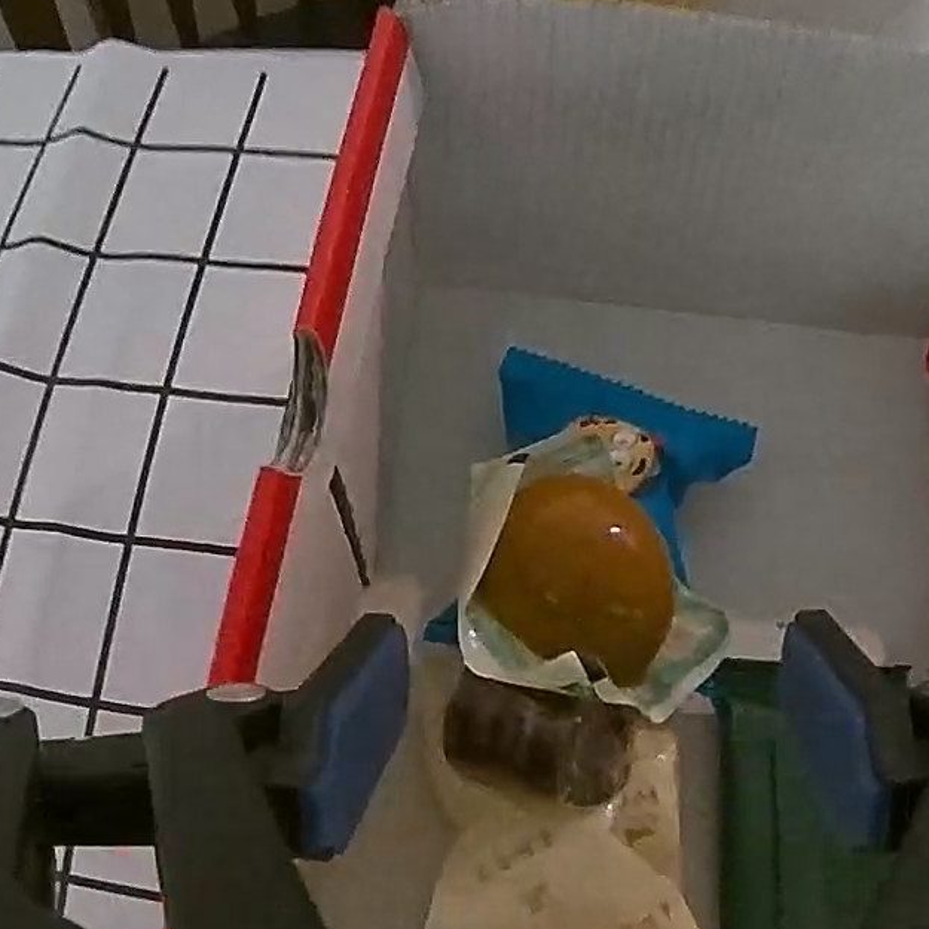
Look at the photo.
Operator: Reading across the image the way English is read, which one comes earlier, the dark round snack near (535, 743) or the blue cookie packet near (699, 446)?
A) the blue cookie packet B) the dark round snack
Robot: B)
Operator: Scanning the picture left to right like English text, which would you reach first, the dark round snack near (535, 743) or the blue cookie packet near (699, 446)?
A) the dark round snack B) the blue cookie packet
Robot: A)
